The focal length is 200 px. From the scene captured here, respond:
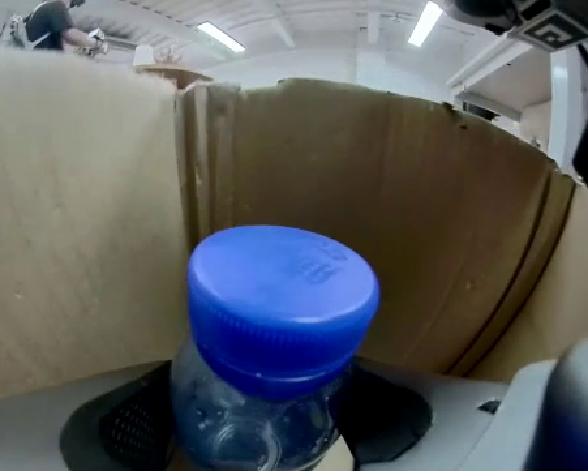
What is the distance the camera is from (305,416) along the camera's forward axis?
2.21 inches

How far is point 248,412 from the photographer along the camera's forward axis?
5.2 cm

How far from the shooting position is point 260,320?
4.6 centimetres

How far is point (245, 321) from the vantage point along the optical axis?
4.6 cm

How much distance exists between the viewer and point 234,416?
0.167 feet
